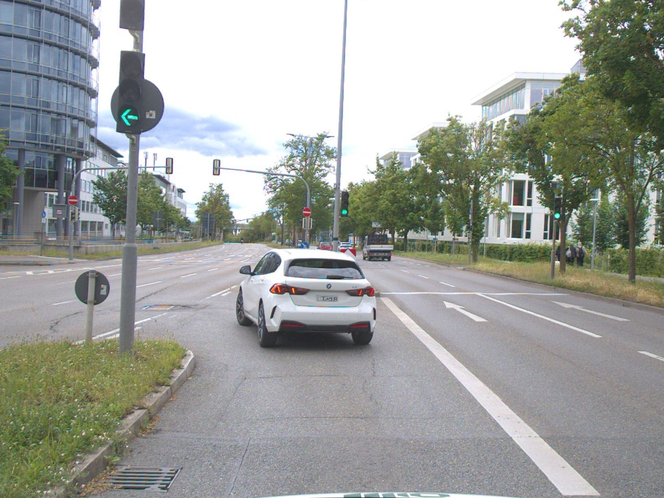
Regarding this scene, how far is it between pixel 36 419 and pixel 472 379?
4.89 m

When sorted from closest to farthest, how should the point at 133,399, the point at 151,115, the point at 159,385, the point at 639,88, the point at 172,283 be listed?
the point at 133,399, the point at 159,385, the point at 151,115, the point at 639,88, the point at 172,283

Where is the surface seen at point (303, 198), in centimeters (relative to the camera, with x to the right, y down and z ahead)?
(-207, -360, 4971)

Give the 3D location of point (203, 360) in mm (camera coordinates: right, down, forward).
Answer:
(-1784, 1473, 9422)

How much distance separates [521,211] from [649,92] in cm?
5748

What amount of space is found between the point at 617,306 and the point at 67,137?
70147 millimetres

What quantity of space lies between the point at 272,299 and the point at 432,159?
3971 cm

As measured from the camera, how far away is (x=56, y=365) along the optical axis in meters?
6.88

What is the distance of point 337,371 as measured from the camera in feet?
28.4

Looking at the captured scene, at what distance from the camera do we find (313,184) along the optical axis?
50089 mm

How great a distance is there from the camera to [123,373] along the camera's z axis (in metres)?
6.95

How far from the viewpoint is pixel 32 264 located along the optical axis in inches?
1482

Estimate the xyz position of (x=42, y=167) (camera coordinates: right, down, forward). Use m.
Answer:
(-32.04, -8.65, 75.85)

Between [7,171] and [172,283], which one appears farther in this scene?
[7,171]

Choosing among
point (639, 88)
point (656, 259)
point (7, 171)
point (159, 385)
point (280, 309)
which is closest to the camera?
point (159, 385)

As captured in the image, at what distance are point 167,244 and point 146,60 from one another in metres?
72.1

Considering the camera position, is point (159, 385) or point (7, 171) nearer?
point (159, 385)

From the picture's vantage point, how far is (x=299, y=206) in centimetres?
4971

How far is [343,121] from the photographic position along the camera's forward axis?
23.7 m

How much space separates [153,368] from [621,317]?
1139cm

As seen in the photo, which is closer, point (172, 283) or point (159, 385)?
point (159, 385)

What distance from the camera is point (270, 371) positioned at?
891 centimetres

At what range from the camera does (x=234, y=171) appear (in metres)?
43.3
